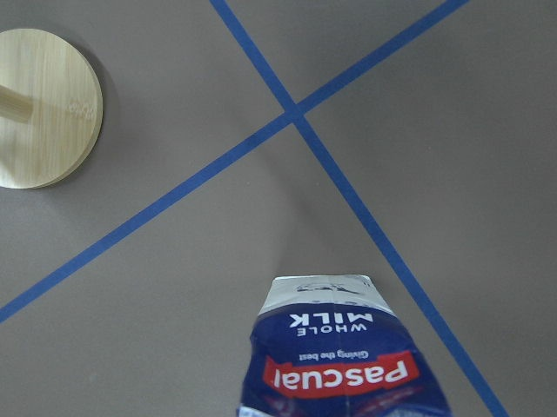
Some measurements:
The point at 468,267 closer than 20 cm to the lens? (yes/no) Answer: no
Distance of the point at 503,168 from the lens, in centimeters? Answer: 30.0 cm
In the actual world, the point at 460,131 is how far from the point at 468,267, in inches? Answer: 4.0 in
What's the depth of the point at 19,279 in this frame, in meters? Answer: 0.328 m
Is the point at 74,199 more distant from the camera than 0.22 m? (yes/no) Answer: yes
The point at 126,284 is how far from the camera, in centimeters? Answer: 32.1 cm
